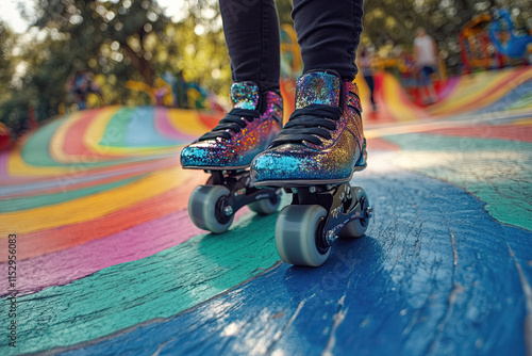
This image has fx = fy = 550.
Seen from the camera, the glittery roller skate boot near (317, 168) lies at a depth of 60.7 centimeters.
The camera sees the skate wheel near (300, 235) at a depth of 59.9 centimeters.
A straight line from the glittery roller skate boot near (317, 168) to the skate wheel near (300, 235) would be 7.5 centimeters long.
